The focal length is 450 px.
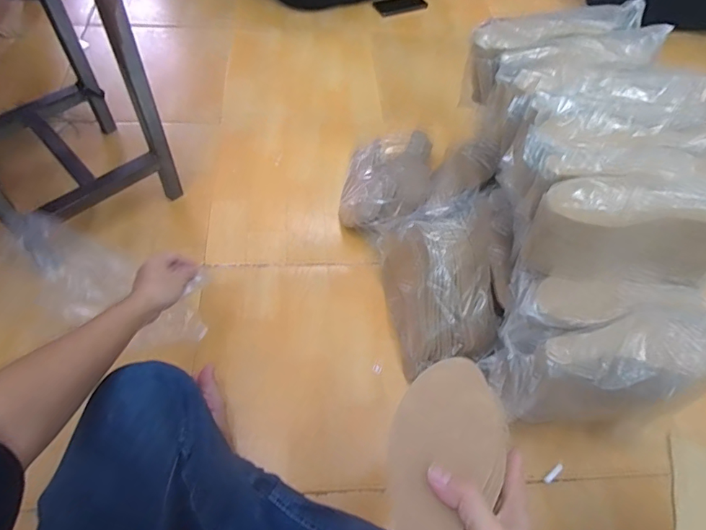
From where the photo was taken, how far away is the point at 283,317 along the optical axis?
0.81 m

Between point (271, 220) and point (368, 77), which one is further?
point (368, 77)

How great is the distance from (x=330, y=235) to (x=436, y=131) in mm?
392

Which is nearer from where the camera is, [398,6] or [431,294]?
[431,294]

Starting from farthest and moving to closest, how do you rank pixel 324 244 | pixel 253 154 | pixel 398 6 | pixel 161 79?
pixel 398 6
pixel 161 79
pixel 253 154
pixel 324 244

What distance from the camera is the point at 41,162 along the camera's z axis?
3.040 feet

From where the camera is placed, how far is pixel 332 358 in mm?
785

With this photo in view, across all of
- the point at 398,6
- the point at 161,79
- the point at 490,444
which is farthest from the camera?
the point at 398,6

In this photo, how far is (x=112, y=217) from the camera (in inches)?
34.76

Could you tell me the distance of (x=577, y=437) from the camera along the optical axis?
73.0 centimetres

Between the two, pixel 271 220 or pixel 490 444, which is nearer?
pixel 490 444

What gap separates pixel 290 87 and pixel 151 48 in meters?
0.40

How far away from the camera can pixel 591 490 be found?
686 mm

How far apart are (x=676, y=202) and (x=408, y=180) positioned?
0.48 metres

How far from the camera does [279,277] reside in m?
0.86

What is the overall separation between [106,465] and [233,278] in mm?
416

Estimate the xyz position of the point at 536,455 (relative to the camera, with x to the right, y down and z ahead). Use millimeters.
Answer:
(287, 301, 724)

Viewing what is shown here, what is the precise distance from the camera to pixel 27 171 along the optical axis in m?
0.92

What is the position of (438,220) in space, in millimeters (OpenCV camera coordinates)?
(143, -75, 766)

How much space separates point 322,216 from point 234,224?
18.4 centimetres

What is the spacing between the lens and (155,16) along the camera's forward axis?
50.39 inches

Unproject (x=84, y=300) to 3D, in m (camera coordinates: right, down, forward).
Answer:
(-0.365, 0.047, 0.593)

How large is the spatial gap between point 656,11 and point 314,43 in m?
1.10
